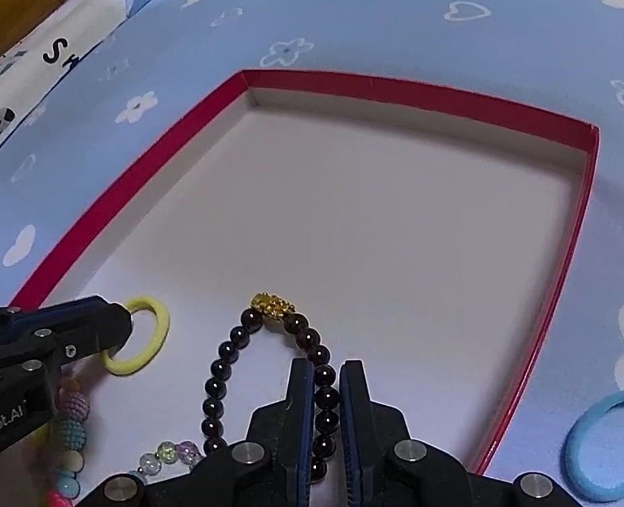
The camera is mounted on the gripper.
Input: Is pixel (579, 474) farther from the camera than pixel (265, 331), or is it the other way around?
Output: Pixel (265, 331), by depth.
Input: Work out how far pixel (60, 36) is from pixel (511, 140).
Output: My estimate is 64.8 centimetres.
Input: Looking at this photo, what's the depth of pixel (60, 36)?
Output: That's 49.2 centimetres.
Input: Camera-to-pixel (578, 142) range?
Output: Pixel (578, 142) sits about 14.5 centimetres away.
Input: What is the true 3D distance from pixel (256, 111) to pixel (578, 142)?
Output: I get 18.6 centimetres.
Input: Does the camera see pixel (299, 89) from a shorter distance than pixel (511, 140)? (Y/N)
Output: N
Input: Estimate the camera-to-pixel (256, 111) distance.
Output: Depth: 25.0 centimetres.
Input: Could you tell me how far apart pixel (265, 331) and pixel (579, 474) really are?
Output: Close to 12.2 centimetres.
